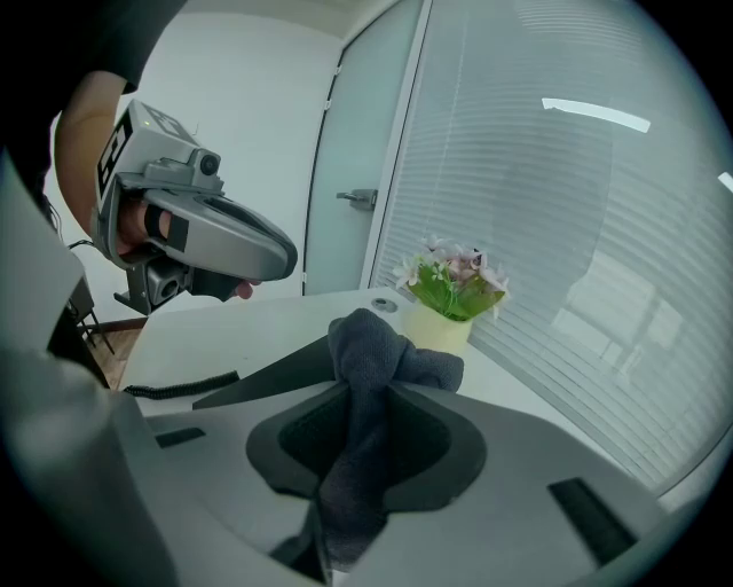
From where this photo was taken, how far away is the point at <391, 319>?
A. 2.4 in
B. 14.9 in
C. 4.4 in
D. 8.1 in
B
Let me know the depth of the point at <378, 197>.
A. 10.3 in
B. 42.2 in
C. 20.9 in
C
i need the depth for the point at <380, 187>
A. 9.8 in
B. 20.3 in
B
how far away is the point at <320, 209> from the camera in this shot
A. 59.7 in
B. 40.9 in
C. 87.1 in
B
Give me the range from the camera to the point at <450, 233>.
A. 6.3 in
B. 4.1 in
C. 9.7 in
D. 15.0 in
D
